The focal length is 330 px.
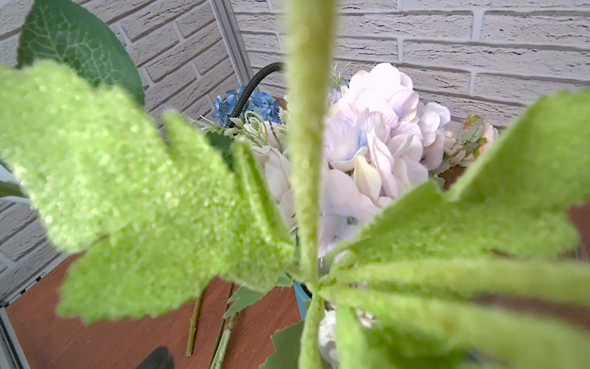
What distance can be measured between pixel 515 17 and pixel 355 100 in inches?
17.52

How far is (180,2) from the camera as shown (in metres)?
0.777

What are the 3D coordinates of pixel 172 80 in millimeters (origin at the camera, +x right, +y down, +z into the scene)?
(-299, -238, 815)

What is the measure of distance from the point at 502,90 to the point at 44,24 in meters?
0.626

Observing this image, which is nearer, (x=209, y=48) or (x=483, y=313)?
(x=483, y=313)

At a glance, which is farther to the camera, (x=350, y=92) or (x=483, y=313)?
(x=350, y=92)

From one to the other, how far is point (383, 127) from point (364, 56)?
55.4 cm

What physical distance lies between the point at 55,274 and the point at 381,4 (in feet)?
2.523

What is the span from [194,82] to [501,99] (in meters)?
0.700

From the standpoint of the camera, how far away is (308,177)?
0.075 m

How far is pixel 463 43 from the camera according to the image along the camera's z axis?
1.769ft

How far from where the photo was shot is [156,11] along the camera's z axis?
0.743m

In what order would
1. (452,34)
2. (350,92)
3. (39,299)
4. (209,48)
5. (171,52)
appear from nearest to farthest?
(350,92) → (452,34) → (39,299) → (171,52) → (209,48)

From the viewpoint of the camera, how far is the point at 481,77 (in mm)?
553

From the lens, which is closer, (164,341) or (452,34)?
(164,341)

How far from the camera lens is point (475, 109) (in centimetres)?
59.3

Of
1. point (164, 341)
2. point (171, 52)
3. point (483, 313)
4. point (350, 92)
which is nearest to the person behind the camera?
point (483, 313)

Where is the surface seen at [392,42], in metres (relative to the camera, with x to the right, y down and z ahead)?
(0.189, -0.259, 0.622)

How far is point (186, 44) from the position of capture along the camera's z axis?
2.665 feet

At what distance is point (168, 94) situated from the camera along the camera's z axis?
32.12 inches

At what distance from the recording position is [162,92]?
31.52 inches

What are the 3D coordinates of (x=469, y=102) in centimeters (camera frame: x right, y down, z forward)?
(32.6, -14.3, 59.3)

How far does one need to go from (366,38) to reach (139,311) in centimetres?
67.5
